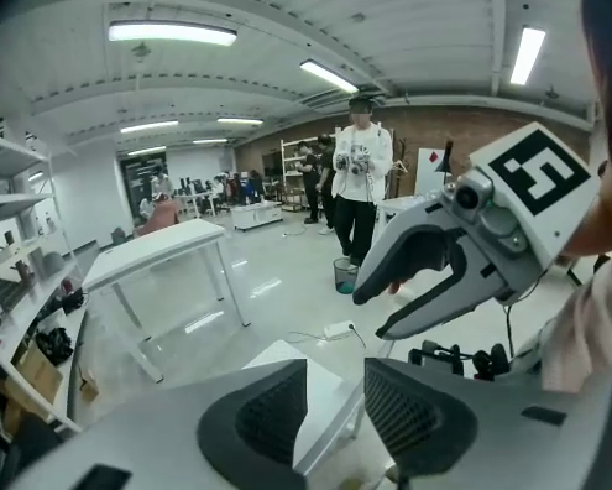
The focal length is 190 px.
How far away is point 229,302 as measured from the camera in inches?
66.54

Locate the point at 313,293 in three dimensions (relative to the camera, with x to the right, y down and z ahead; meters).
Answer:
(0.064, 0.457, 1.695)

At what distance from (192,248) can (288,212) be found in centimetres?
425.6

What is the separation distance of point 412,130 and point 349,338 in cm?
405.8

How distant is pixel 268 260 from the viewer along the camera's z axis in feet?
8.061

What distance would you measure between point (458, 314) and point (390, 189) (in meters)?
4.162

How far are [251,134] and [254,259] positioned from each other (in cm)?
584.2

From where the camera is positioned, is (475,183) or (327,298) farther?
(327,298)

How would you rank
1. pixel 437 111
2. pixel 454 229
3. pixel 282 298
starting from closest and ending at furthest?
pixel 454 229 → pixel 282 298 → pixel 437 111

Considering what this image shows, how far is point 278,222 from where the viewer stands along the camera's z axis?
167.25 inches

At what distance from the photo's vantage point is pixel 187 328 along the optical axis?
1.388 m

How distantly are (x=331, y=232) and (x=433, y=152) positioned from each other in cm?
232.4

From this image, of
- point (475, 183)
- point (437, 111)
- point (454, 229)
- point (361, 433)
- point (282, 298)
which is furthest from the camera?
point (437, 111)

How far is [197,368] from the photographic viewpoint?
1.031 metres

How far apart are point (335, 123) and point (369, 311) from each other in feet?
15.563

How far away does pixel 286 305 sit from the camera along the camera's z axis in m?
1.576

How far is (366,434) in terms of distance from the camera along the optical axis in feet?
2.015

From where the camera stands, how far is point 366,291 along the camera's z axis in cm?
13.6

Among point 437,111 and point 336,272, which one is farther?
point 437,111

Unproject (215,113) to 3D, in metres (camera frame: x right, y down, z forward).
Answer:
(-2.511, -3.584, 4.431)

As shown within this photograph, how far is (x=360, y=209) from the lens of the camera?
1780 mm

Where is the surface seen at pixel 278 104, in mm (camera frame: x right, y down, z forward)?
(-784, -3616, 4305)
